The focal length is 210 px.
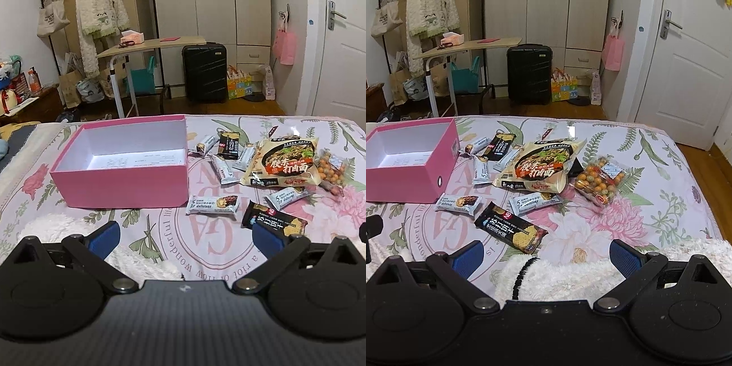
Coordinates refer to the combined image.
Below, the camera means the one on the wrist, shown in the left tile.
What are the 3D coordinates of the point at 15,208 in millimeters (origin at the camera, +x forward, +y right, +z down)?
(471, -490, 82)

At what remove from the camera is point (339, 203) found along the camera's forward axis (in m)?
0.384

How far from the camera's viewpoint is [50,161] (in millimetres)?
621

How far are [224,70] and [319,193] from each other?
4.826 ft

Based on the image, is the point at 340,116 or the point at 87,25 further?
the point at 340,116

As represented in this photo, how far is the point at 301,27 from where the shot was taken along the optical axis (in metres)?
0.967

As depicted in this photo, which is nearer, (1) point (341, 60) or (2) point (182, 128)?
(2) point (182, 128)

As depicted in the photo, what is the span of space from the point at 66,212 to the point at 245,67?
1.917 m

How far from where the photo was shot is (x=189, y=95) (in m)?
1.716

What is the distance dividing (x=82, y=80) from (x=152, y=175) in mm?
1666

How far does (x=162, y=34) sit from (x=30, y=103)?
3.859 feet

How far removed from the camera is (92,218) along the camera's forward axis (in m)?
0.429

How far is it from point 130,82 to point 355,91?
1.751 m

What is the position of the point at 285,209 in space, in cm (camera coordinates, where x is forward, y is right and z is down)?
(39.8, 21.3, 5.7)

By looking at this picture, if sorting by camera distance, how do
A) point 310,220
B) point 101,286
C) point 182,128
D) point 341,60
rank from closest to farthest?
point 101,286 < point 310,220 < point 182,128 < point 341,60

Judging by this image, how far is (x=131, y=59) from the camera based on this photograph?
1.677 meters

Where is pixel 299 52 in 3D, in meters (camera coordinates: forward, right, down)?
(1.104, 0.832, -0.915)

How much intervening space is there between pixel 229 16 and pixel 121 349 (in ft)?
6.624

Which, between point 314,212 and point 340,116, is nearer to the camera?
point 314,212

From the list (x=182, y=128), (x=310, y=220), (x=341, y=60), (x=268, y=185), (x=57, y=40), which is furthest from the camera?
(x=57, y=40)

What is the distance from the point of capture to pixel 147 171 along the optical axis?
1.201ft

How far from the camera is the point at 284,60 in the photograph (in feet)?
4.164

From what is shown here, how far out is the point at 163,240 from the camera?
382 millimetres
